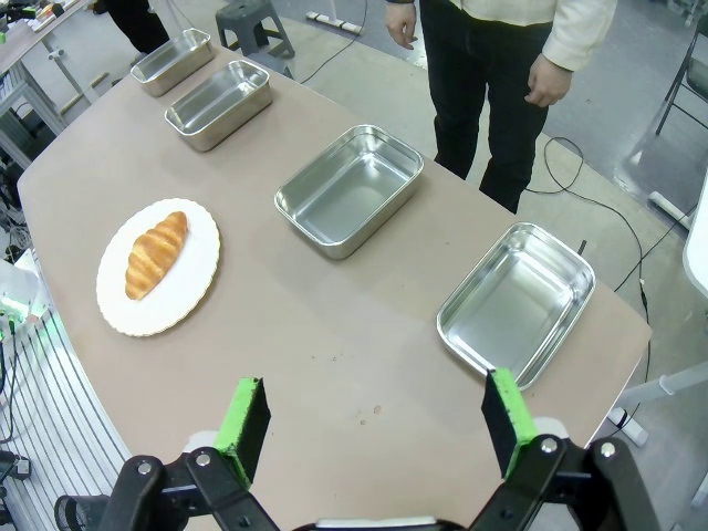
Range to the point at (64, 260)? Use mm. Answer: 595
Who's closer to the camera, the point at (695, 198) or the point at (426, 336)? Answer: point at (426, 336)
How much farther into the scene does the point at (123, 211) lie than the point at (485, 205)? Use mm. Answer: 84
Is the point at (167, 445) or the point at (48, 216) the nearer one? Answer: point at (167, 445)
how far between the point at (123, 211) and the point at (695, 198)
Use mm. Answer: 2295
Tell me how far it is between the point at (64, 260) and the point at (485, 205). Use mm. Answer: 721
